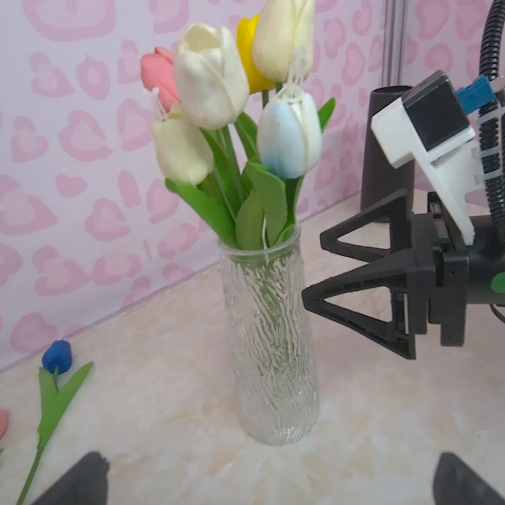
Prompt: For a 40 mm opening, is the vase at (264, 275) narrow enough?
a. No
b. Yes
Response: a

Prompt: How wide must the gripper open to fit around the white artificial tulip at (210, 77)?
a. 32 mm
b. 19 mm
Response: a

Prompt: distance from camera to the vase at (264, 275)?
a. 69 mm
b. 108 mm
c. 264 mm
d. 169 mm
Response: c

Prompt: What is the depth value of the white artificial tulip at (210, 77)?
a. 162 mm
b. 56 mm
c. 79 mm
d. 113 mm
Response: a

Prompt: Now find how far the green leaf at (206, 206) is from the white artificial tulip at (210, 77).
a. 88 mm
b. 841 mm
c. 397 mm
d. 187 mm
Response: a

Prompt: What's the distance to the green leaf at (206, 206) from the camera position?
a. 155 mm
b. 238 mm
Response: b

